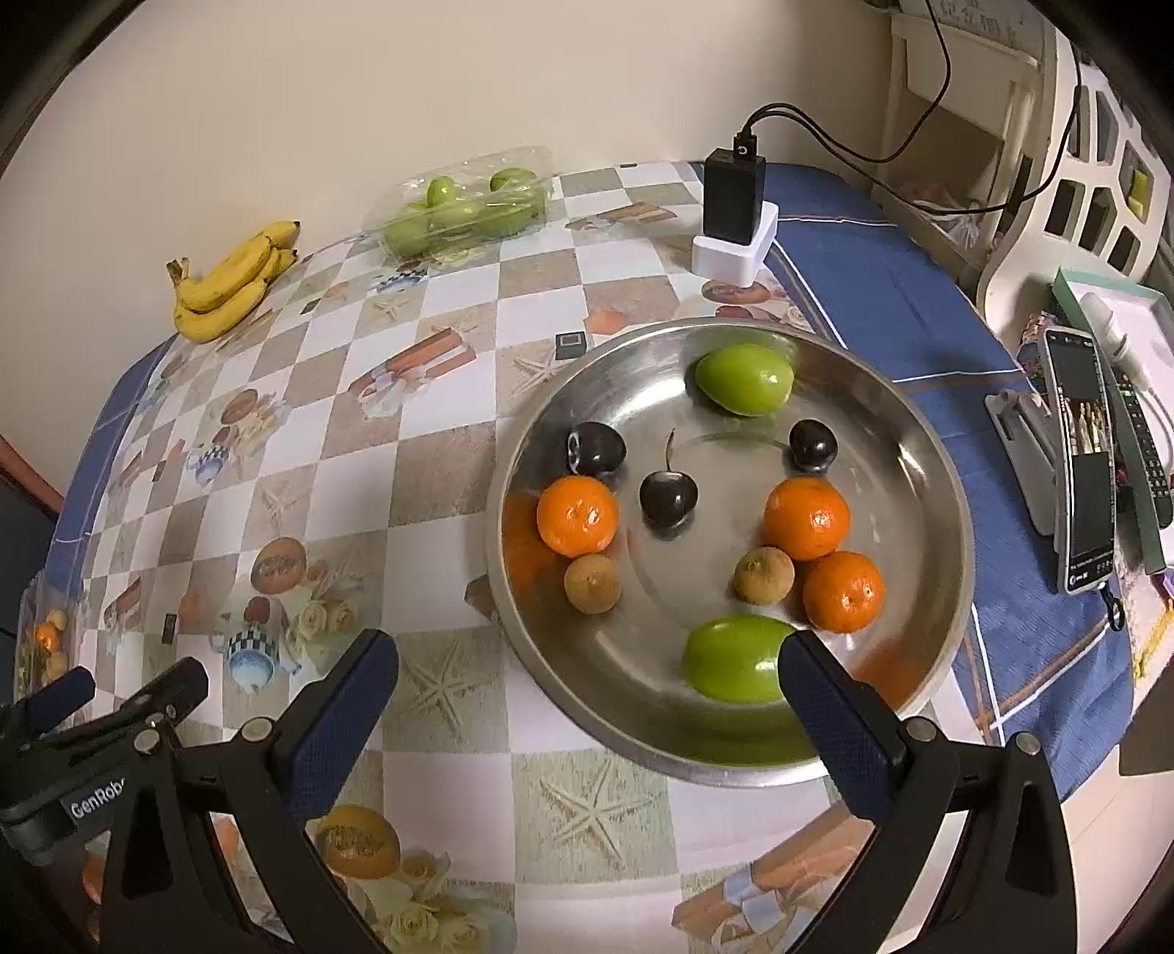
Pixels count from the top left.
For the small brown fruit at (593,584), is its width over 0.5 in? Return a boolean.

true

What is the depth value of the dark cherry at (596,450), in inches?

8.6 in

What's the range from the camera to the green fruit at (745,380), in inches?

8.5 in

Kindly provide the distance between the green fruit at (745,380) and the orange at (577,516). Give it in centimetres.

11.4 cm

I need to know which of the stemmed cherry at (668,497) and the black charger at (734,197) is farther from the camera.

the black charger

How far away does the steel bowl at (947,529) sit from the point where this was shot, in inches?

6.6 in

